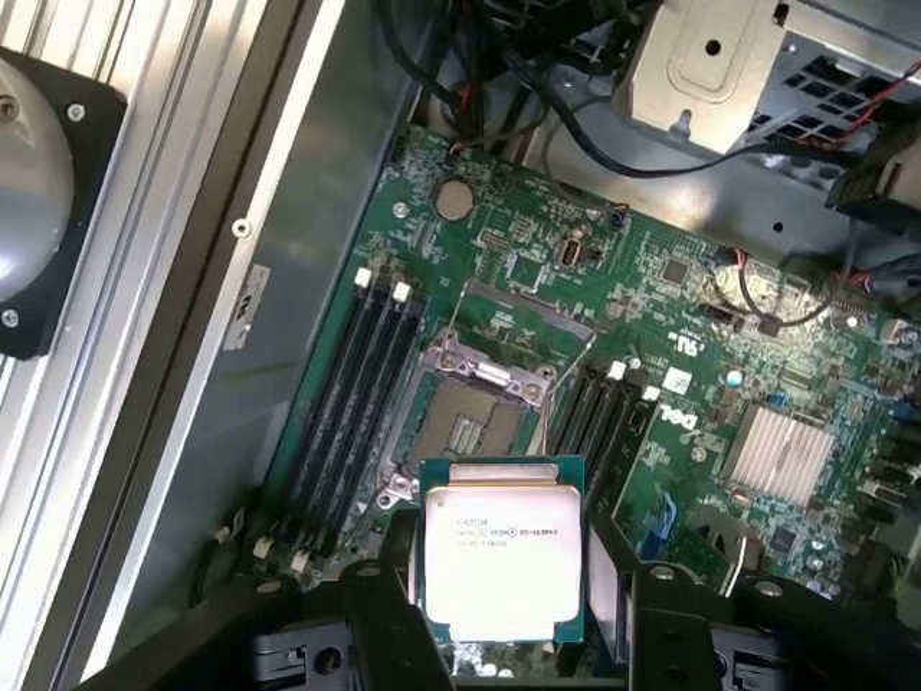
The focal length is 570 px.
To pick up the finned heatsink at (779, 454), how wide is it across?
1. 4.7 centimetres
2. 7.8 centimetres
1.
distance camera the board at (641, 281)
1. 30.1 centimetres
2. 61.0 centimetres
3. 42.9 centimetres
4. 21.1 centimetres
1.
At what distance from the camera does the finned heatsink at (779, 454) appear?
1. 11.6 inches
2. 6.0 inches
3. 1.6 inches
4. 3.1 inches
1.
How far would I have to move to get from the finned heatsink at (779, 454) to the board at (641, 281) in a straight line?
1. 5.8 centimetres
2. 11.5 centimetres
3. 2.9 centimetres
2.
